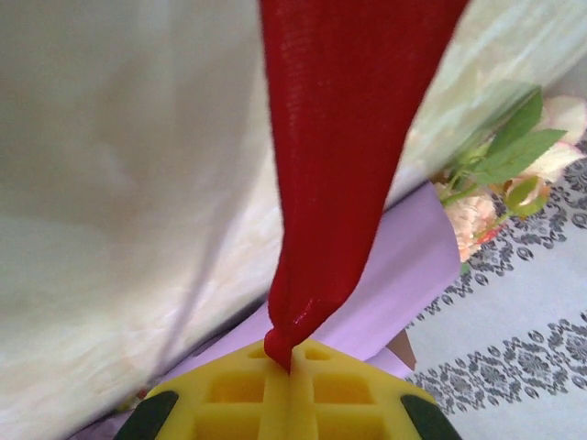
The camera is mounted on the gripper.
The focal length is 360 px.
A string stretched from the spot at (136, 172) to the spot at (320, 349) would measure 0.054m.
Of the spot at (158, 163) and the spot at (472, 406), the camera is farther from the spot at (472, 406).
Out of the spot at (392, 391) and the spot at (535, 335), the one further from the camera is the spot at (535, 335).
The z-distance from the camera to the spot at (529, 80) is 0.205m.
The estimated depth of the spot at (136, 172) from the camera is 0.061m.
